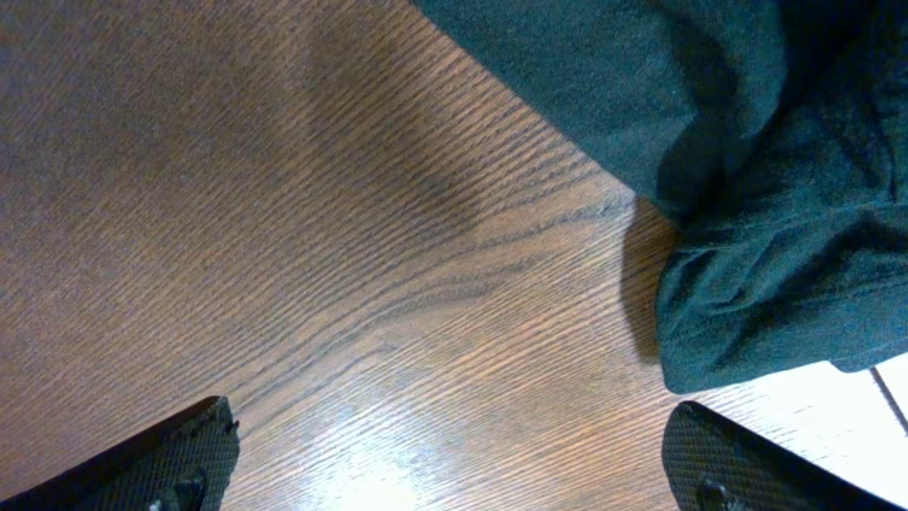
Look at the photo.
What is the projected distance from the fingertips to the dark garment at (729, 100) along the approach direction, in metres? Roughly 0.048 m
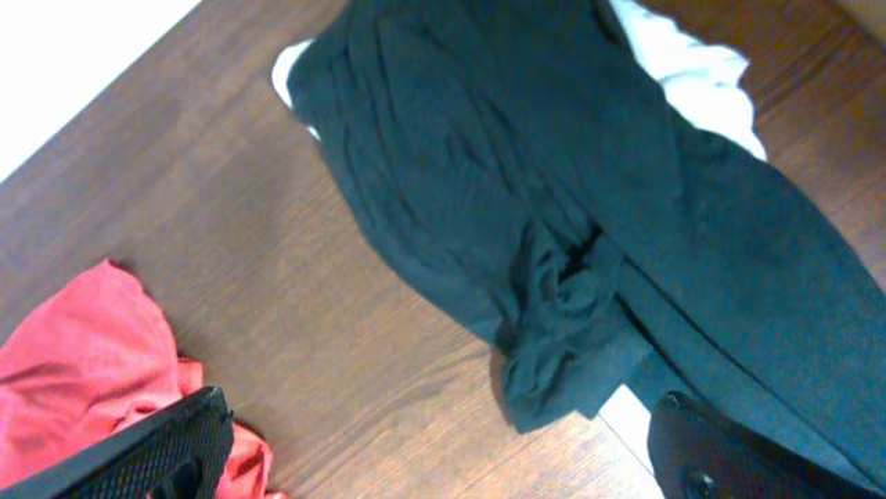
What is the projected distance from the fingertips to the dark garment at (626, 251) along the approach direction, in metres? Roughly 0.235 m
